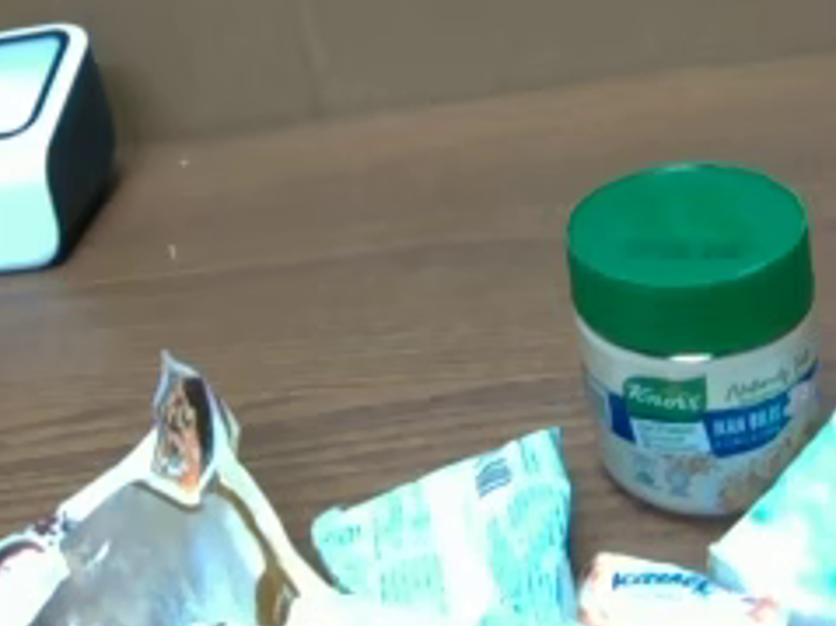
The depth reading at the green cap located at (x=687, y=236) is twelve inches.
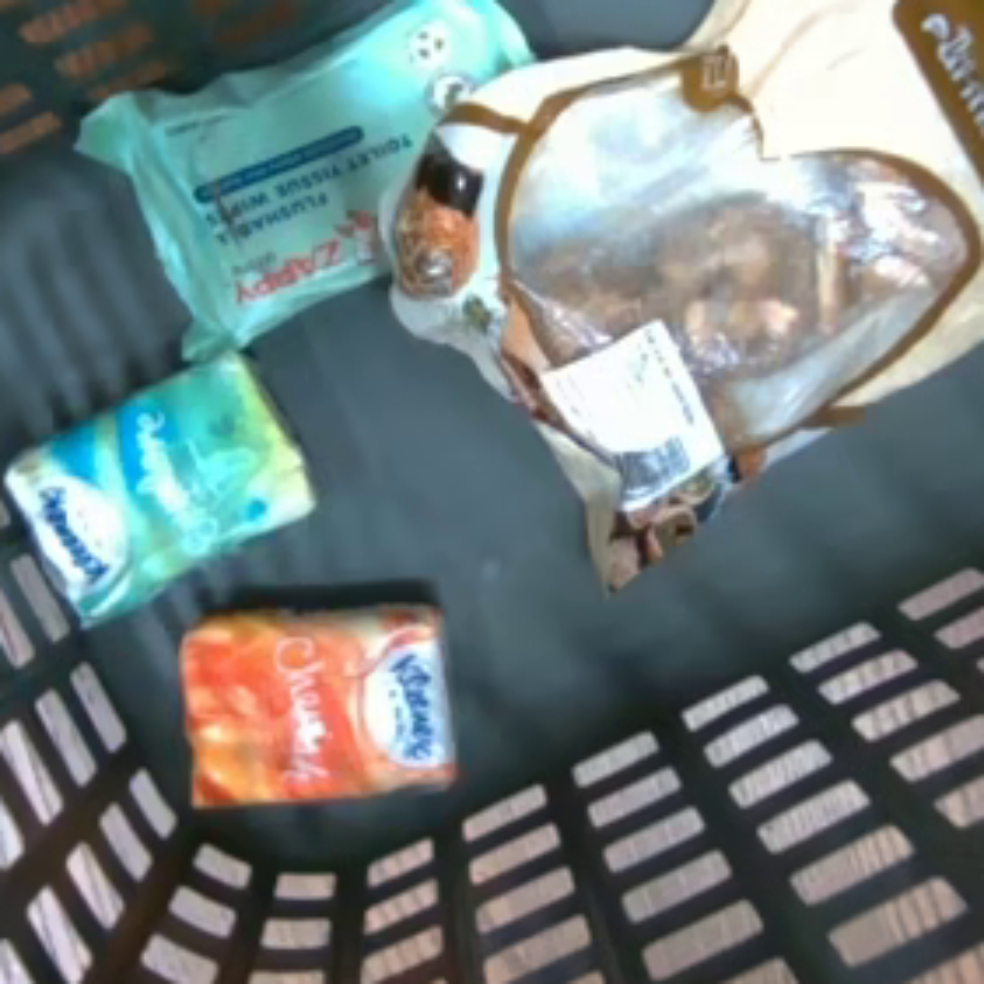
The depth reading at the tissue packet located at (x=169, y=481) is twelve inches.
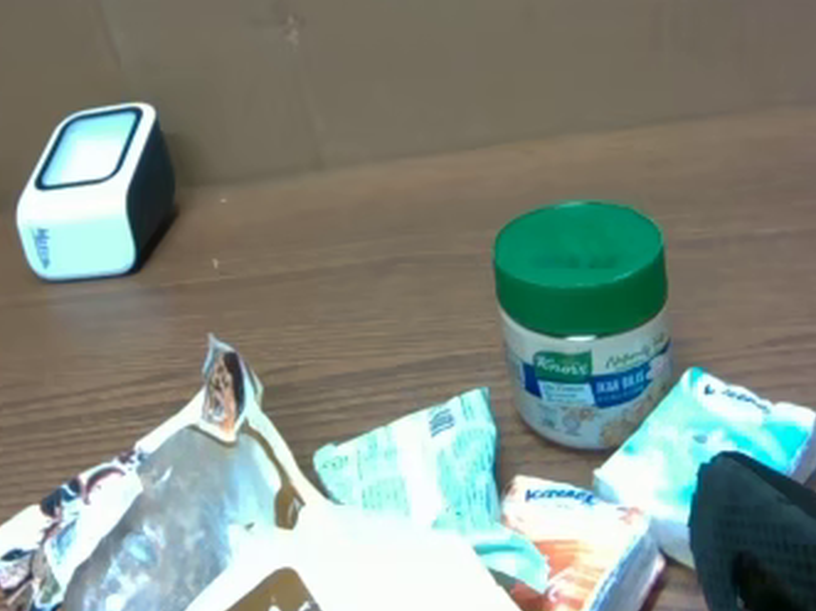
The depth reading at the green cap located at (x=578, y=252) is twelve inches.
